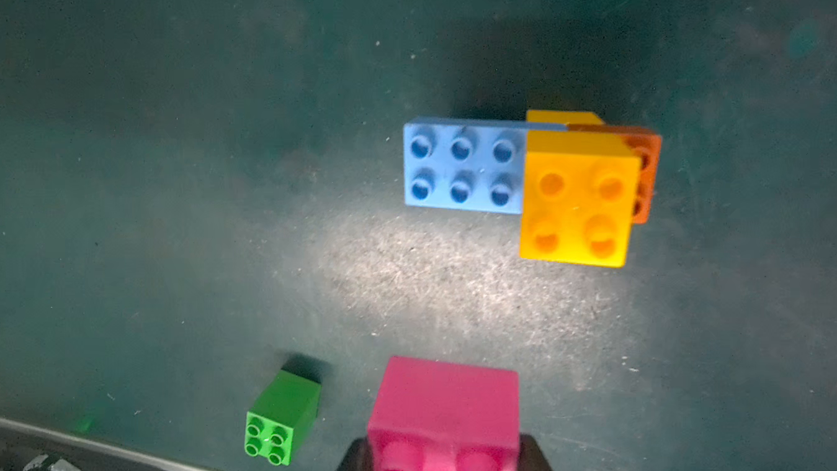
Ignore everything else; how wide is the yellow brick at (x=581, y=166)? No need to be exact.
Answer: 3 cm.
From where this photo was taken, how far away is the pink brick at (x=445, y=410)? No need to be exact.
Answer: 9 cm.
For this image, determine the depth of the blue brick at (x=461, y=156). No need to be exact.
Answer: 16 cm.
